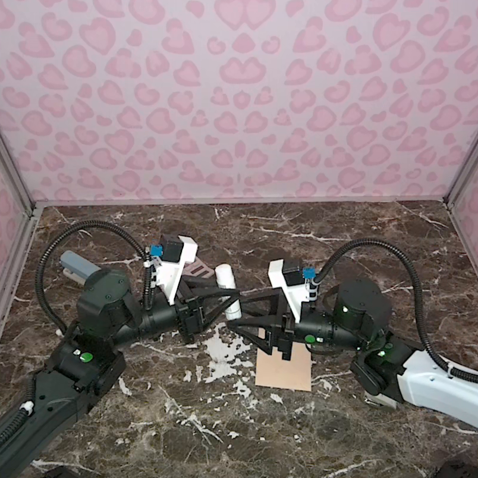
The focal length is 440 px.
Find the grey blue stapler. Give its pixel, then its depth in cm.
(77, 268), 103.0 cm
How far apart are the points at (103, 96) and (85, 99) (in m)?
0.044
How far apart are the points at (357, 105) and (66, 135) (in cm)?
71.1
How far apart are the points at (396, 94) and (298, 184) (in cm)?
33.4
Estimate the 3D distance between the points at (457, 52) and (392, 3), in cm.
19.0
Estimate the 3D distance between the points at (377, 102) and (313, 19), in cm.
25.9
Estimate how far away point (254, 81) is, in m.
1.001
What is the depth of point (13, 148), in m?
1.134
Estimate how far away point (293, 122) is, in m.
1.086
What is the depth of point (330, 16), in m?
0.903
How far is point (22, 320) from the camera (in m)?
1.004
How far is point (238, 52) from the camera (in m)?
0.955
